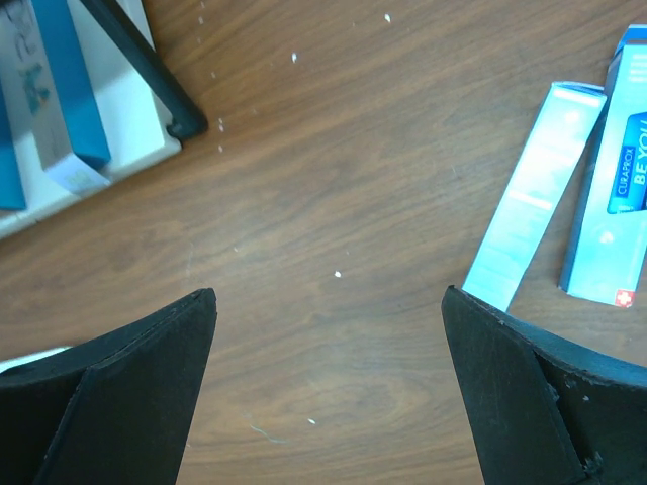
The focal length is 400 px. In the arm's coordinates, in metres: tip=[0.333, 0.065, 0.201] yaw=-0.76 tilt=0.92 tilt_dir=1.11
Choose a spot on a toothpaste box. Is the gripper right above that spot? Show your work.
Toothpaste box: pixel (605, 255)
Going straight down, the gripper lands at: (413, 267)
Offset right in the image: about 0.126 m
Offset up in the image: about 0.012 m
Image right, in the arm's axes = (cos(yaw), sin(yaw)) = (cos(-0.76), sin(-0.76)) = (0.725, -0.689)
Image up, in the arm's axes = (-sin(yaw), cos(yaw)) = (0.689, 0.725)
Move = offset right * image right + offset up * image up = 0.126 * (0.725, -0.689) + 0.012 * (0.689, 0.725) = (0.100, -0.078) m
New position = tip + move = (0.333, 0.065) + (0.100, -0.078) = (0.433, -0.013) m
Length of the move = sqrt(0.100^2 + (-0.078)^2) = 0.127 m
Lined up (within 0.02 m)? 0.127 >= 0.02, so no
